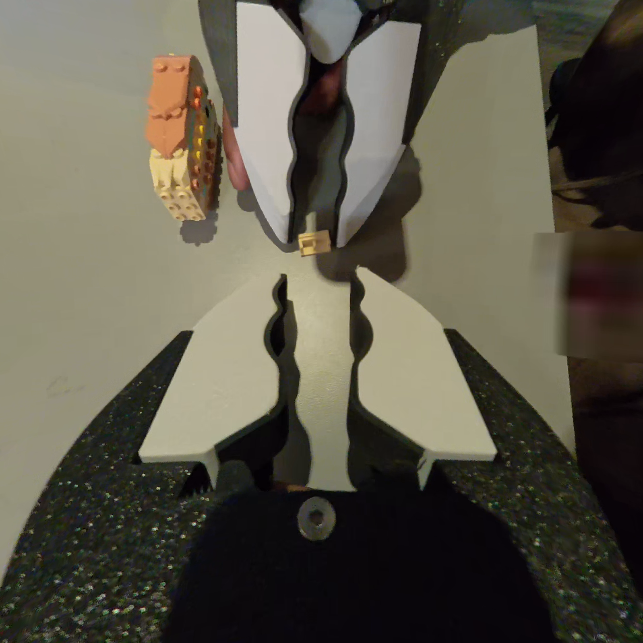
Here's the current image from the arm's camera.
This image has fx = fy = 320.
the spot at pixel (478, 158) distance to camera:
18.8 cm
camera-to-spot at pixel (67, 372) distance:
15.0 cm
sensor-to-spot at pixel (354, 151) distance:
13.4 cm
the spot at pixel (541, 399) depth:
15.2 cm
depth at the spot at pixel (468, 135):
19.3 cm
the spot at pixel (57, 234) depth value:
16.8 cm
direct distance the spot at pixel (468, 135)–the spot at pixel (67, 372):
25.2 cm
